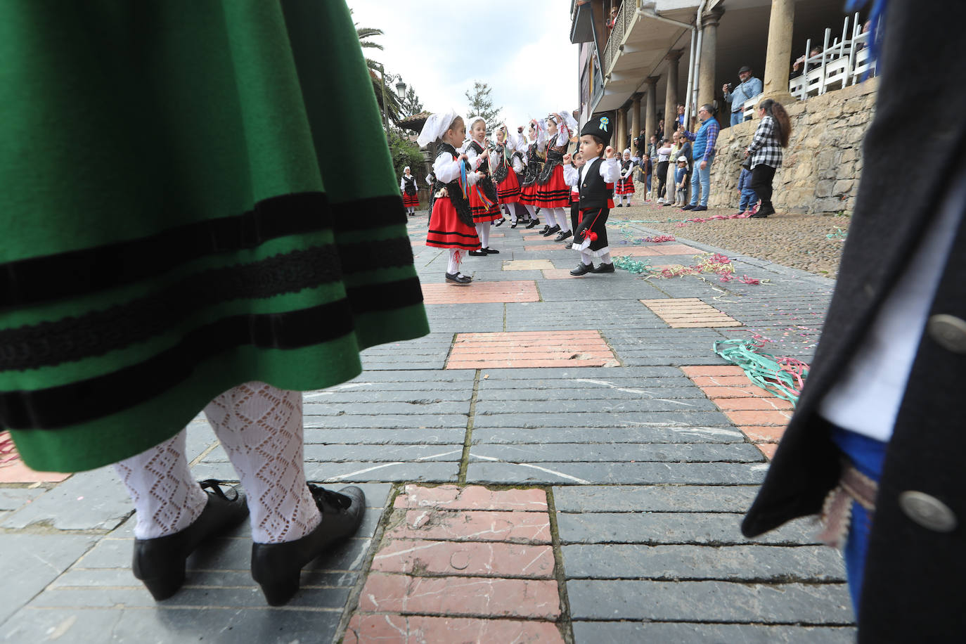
> Please tell me the depth of the black leather shoe at (183, 543) as seen from the camera.
Relative to the camera, the black leather shoe at (183, 543) sits at a depth of 62.6 cm.
> Q: distance between the white knee sock at (266, 458) and the black leather shoe at (183, 543)?
In the real scene, the white knee sock at (266, 458) and the black leather shoe at (183, 543) are separated by 16.8 cm, point to point.
